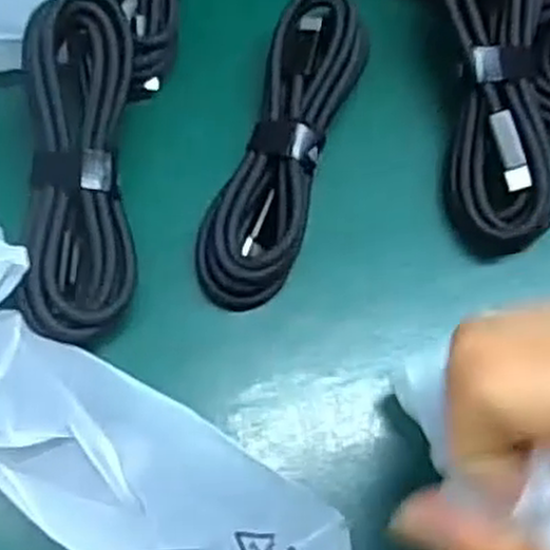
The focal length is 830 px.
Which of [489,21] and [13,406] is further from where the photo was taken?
[489,21]

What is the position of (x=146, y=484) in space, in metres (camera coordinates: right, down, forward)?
(-0.035, 0.056, 0.222)

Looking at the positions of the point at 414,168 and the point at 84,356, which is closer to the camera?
the point at 84,356

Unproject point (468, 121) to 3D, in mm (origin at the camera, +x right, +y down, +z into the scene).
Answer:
(65, -52, 281)

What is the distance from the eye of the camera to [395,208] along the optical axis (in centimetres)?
29.5

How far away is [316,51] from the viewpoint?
289mm

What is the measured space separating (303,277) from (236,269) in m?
0.034

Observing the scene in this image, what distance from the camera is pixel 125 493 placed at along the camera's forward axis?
8.74 inches

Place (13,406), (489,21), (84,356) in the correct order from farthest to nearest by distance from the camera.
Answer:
(489,21)
(84,356)
(13,406)

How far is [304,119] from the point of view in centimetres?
27.9

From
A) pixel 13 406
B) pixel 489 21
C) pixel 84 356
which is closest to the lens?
pixel 13 406

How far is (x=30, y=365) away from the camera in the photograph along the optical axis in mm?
241

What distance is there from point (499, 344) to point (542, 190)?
0.118 meters

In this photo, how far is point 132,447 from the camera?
0.751 ft

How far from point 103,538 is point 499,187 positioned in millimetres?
164

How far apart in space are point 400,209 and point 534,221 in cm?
4.7

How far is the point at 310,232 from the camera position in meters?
0.292

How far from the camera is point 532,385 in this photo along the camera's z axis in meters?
0.163

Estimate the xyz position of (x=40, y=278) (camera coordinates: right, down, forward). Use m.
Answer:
(-0.072, 0.001, 0.255)

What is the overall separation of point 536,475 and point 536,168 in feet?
0.422

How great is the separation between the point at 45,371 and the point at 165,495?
0.175ft

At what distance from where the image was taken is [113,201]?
27.1cm

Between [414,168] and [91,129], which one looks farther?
[414,168]
